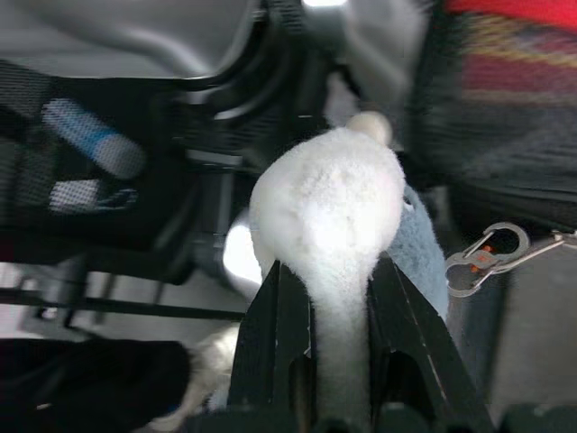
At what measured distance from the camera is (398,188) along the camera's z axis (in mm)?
86

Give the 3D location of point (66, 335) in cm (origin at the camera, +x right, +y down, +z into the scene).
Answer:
(-55.7, 30.4, 90.1)

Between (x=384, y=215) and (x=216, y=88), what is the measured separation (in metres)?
0.16

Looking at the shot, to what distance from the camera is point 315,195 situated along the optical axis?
0.08 metres

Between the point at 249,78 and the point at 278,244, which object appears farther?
the point at 249,78

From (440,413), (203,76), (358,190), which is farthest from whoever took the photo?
(203,76)

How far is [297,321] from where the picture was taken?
6.7 centimetres

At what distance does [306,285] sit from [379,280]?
15 millimetres

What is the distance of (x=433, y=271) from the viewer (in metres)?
0.11

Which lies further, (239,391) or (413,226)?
(413,226)

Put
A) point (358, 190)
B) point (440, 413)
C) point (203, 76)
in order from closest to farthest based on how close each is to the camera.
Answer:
point (440, 413), point (358, 190), point (203, 76)

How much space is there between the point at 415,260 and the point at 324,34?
0.19 m

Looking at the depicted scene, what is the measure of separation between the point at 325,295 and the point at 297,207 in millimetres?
19

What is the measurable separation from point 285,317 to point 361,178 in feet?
0.11

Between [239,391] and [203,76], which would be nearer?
[239,391]

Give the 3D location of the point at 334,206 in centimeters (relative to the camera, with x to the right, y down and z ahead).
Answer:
(1.1, -0.2, 7.6)

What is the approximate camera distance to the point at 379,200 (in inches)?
3.12

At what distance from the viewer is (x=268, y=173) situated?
0.09 meters

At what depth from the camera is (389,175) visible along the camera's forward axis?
85 millimetres

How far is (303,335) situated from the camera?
0.212ft

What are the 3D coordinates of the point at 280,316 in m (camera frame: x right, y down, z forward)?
(-0.001, 0.019, 0.068)

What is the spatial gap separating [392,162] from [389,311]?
0.04 metres

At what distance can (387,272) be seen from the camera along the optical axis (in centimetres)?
7.6
